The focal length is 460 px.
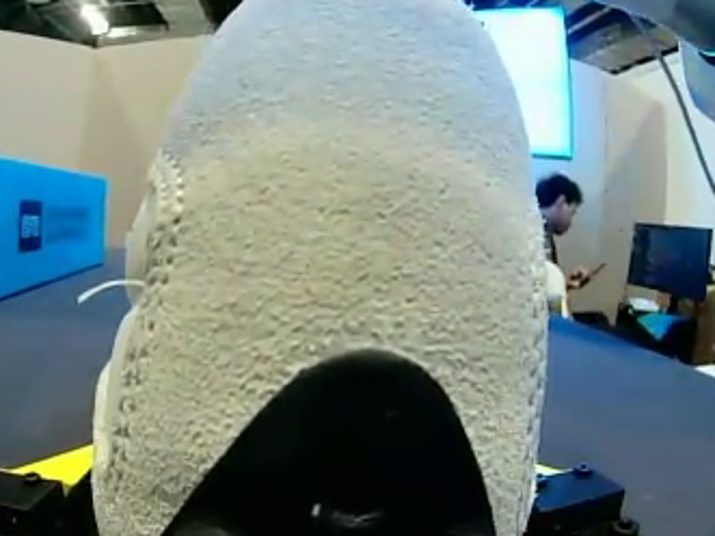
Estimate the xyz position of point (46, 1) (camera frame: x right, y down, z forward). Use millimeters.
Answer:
(-3525, -3245, 3786)

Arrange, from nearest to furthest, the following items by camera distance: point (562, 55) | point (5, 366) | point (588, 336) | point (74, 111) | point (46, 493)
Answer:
point (46, 493), point (5, 366), point (588, 336), point (562, 55), point (74, 111)

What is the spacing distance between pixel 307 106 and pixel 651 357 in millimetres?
435

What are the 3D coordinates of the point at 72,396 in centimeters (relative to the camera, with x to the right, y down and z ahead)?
(-14.0, 6.5, 18.8)

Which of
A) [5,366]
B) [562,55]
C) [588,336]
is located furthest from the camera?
[562,55]

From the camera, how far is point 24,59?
1.89 m

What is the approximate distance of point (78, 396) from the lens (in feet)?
0.63

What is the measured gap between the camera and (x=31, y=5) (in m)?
3.78

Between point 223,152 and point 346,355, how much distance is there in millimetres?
31

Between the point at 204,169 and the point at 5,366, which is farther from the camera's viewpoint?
the point at 5,366

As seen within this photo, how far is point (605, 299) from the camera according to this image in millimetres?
2428

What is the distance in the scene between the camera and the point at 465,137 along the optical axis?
64 mm

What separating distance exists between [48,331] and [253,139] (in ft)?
1.04

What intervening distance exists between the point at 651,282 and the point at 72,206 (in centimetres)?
269.5

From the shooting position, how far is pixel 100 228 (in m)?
0.63

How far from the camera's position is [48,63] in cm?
202.4

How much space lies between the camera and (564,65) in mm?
1574

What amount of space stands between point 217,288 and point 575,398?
27.3cm

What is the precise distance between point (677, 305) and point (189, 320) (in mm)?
2748

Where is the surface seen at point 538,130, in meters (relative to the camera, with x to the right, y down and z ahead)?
(0.735, -0.537, 1.665)

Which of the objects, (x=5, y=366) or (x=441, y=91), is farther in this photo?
(x=5, y=366)

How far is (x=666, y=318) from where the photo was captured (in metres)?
1.99

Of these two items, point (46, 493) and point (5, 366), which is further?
point (5, 366)
